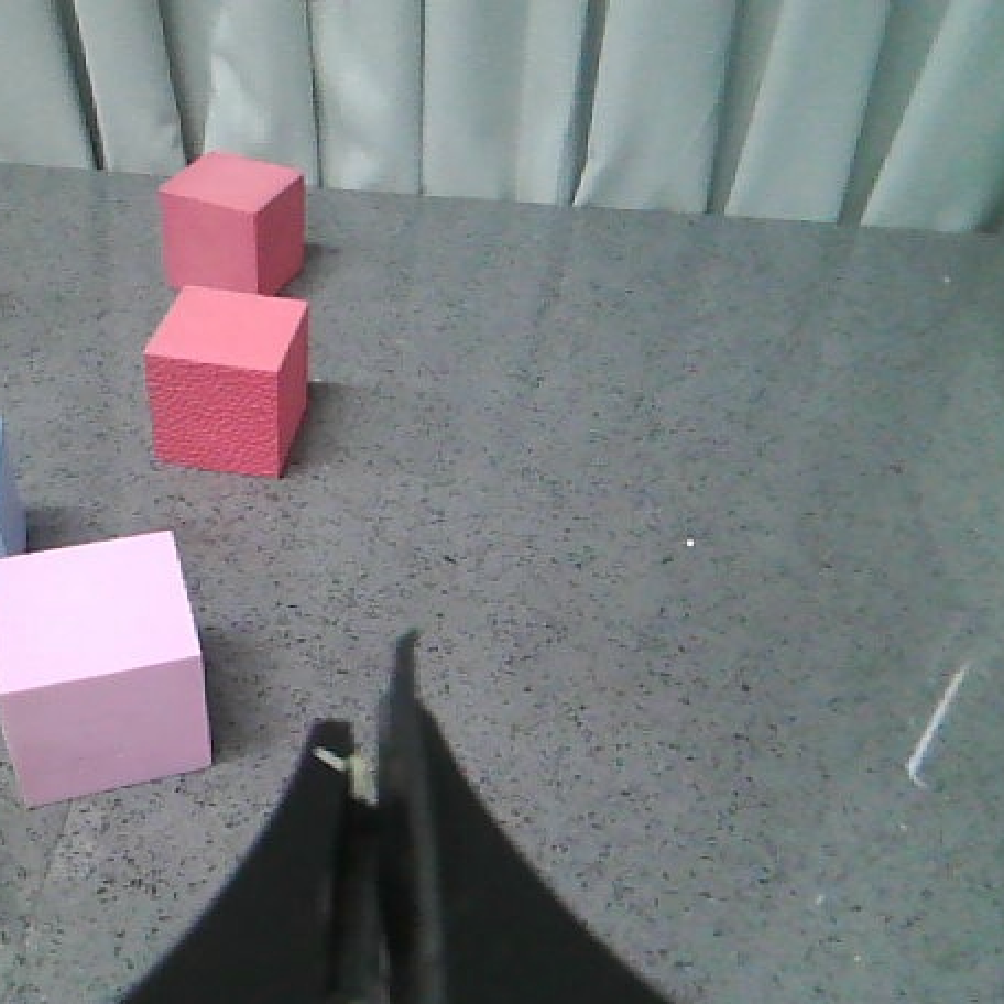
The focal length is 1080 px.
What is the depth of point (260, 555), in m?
0.46
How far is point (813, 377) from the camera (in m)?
0.58
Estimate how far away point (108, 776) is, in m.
0.36
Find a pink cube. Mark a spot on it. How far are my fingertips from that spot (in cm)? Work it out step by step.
Where the fingertips would meet: pixel (382, 800), depth: about 11.7 cm
Pink cube: pixel (93, 644), depth: about 33.9 cm
Ahead = object depth - fingertip depth = 33.9 - 11.7 = 22.2 cm
Right of the fingertips: about -8.5 cm
Down from the fingertips: about 1.2 cm
Distance = sqrt(ahead^2 + right^2 + down^2) = sqrt(22.2^2 + (-8.5)^2 + 1.2^2) = 23.8 cm
